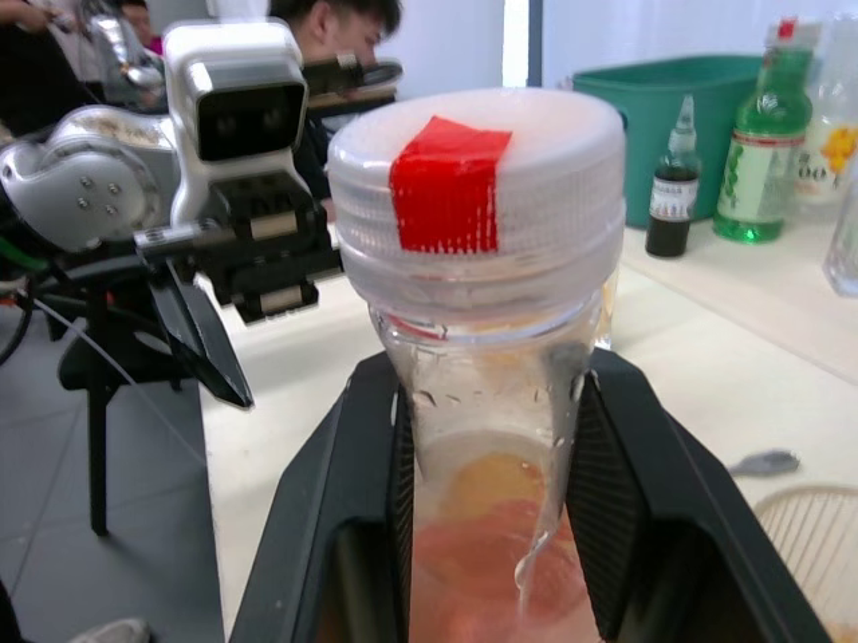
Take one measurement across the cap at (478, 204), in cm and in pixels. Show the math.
Actual span ≈ 3.5 cm
Endpoints: (337, 223), (622, 186)
Span in the image = √((622 − 337)² + (223 − 186)²) = 287 px
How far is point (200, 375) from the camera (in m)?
0.16
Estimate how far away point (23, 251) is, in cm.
26.5
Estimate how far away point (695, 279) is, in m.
0.47
